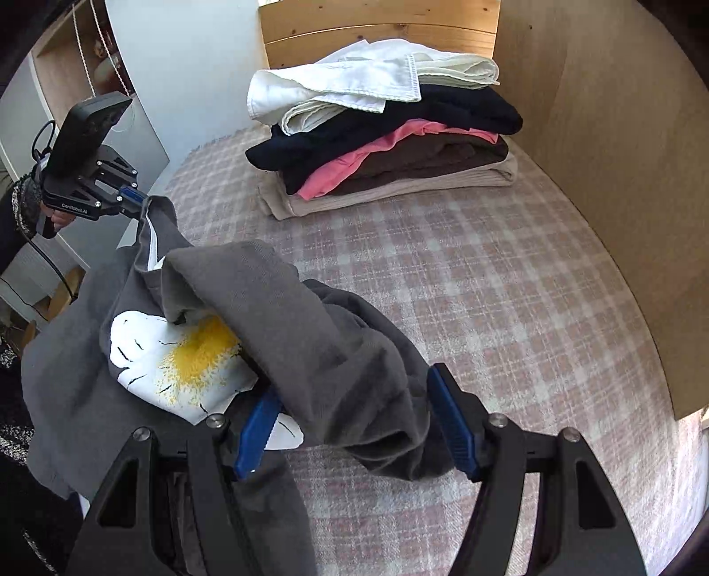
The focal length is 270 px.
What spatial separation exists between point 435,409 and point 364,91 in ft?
0.671

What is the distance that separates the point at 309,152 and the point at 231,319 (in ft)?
0.517

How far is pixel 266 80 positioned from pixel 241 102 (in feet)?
1.161

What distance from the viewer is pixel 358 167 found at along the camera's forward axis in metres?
0.212

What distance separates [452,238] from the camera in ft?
0.757

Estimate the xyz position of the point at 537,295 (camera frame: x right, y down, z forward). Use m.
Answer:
(0.150, 0.000, 0.189)

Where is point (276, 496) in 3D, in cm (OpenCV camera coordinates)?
(-4.7, 12.1, 12.7)

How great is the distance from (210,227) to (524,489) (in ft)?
1.267

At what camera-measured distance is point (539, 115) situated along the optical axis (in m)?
0.249

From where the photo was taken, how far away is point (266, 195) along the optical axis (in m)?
0.257

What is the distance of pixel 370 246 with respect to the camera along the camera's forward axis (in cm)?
23.5

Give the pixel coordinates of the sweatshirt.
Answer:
(275, 328)

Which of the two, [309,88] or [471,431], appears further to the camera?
[309,88]

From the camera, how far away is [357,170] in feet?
0.706

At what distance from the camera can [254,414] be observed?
80 millimetres

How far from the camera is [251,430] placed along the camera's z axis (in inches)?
2.92

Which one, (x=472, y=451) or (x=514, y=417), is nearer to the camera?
(x=472, y=451)

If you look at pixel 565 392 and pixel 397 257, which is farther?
pixel 397 257
